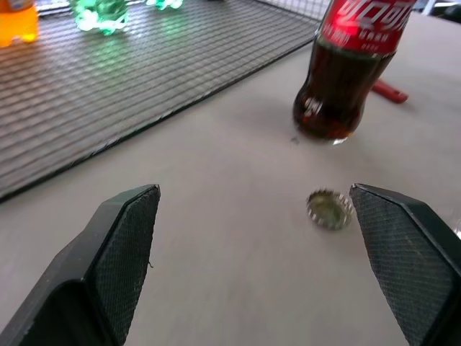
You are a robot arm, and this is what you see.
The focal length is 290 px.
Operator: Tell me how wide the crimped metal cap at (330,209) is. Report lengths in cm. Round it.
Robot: roughly 3 cm
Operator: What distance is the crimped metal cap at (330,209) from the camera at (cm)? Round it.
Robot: roughly 17 cm
